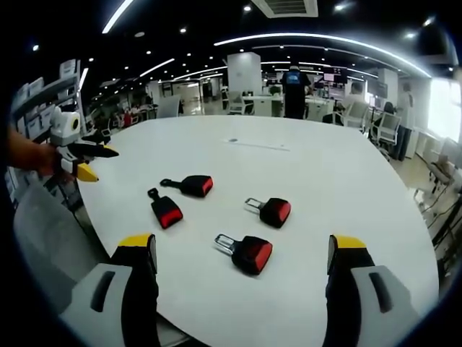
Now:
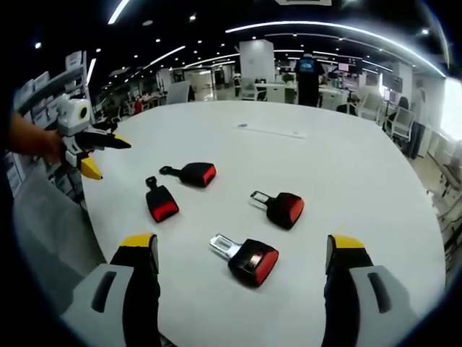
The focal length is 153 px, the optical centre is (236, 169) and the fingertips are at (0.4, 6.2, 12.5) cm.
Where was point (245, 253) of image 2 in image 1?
[245, 247]
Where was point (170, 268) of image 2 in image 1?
[179, 265]
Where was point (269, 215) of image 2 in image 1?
[262, 217]
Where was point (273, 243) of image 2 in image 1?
[267, 238]
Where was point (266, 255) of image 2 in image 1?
[262, 247]
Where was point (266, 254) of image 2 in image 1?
[262, 246]
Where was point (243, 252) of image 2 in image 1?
[243, 246]
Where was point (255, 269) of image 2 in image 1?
[254, 258]
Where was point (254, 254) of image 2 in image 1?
[252, 246]
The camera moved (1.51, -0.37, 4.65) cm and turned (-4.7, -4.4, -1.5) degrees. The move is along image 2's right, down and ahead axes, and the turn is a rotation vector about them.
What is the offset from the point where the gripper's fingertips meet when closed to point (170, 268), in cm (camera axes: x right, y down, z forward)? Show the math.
Same point in image 1: (179, 265)
Lens distortion: too large to triangulate
Depth ≈ 16.5 cm
Right of the camera ≈ -9.2 cm
Down from the camera ≈ 13.7 cm
From the fingertips = (right, down, depth) - fingertips = (-9.2, 13.7, 16.5) - (0.4, 6.2, 12.5) = (-9.6, 7.5, 4.0) cm
Between the fingers? no
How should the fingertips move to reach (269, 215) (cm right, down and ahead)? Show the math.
Same point in image 1: (262, 217)
Lens distortion: too large to triangulate
Depth ≈ 22.5 cm
Right of the camera ≈ 5.2 cm
Down from the camera ≈ 7.0 cm
From the fingertips = (right, down, depth) - fingertips = (5.2, 7.0, 22.5) - (0.4, 6.2, 12.5) = (4.8, 0.8, 10.0) cm
Between the fingers? no
